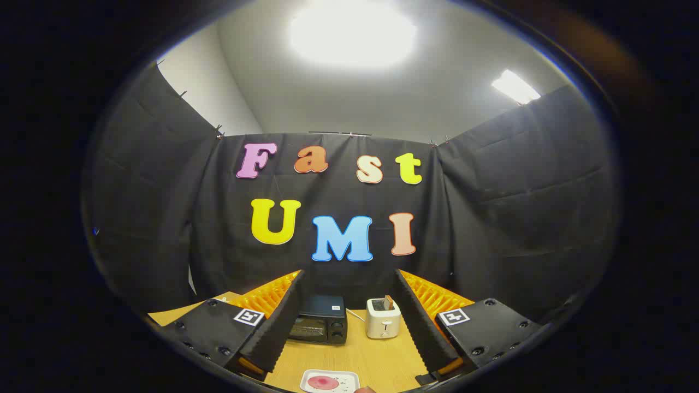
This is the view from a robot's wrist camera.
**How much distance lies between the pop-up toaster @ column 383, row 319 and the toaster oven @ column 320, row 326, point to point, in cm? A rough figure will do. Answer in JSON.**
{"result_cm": 22}

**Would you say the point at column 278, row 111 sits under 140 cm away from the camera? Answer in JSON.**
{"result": false}

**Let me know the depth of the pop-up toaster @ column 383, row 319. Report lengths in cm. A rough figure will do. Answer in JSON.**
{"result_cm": 51}

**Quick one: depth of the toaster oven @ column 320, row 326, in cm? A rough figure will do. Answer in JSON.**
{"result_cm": 45}

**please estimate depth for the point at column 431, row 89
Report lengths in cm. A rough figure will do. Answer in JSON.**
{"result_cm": 160}

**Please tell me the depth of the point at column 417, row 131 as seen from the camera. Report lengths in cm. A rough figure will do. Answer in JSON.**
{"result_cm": 223}

